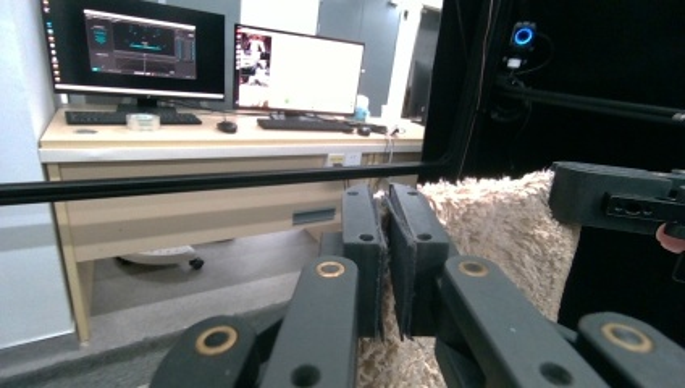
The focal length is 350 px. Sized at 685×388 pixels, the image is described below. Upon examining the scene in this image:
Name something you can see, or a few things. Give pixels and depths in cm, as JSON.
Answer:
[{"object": "towel", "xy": [493, 235], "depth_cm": 16.2}, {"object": "wooden desk", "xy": [201, 146], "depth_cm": 119.4}]

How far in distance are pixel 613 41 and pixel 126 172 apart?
1561mm

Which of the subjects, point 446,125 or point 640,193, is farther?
point 446,125

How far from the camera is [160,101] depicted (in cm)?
153.5

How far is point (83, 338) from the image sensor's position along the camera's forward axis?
1226 millimetres

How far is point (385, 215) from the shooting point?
0.107 meters

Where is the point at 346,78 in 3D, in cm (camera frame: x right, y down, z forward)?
(1.7, -57.5, 173.9)

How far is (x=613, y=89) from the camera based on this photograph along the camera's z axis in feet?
3.529

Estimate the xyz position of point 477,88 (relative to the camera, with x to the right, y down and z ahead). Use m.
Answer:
(0.498, -0.394, 1.297)

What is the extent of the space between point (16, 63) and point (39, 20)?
42.4 centimetres

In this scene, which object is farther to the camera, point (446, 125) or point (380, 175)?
point (446, 125)

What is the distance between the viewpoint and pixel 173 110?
1496 millimetres

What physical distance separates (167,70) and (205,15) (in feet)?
0.893

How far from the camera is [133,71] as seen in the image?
135.8 centimetres

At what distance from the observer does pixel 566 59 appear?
1.181m

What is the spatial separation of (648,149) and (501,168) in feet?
1.639

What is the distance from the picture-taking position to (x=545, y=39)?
1.231m

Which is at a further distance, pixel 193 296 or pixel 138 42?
pixel 193 296
